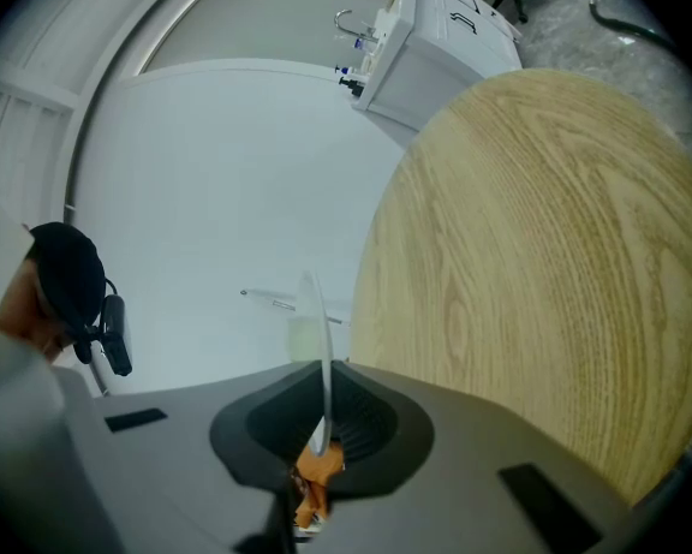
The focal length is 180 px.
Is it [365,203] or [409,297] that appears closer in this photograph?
[409,297]

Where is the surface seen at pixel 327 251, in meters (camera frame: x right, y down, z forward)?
(-0.081, -0.110, 0.784)

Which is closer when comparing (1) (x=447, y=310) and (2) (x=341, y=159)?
(1) (x=447, y=310)

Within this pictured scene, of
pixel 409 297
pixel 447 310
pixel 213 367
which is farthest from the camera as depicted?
pixel 213 367

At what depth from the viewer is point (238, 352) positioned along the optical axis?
2.748 feet

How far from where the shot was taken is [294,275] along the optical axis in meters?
0.792

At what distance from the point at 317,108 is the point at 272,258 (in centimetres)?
68.0

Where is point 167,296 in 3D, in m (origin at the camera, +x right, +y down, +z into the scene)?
(-0.913, 0.101, 0.691)

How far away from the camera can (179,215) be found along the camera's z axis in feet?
2.007

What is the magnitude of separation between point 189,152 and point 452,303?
3.439 feet

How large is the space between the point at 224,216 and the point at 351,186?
558mm

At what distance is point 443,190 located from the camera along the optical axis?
0.679 ft

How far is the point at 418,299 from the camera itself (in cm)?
23.3

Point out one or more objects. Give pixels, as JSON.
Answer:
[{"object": "plate", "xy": [314, 319]}, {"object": "tap", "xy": [336, 18]}, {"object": "tabletop", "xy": [526, 246]}]

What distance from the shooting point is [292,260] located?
30.22 inches

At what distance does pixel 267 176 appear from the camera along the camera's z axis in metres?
0.646

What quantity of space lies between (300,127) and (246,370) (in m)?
1.246

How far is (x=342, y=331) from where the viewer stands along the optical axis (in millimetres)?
919
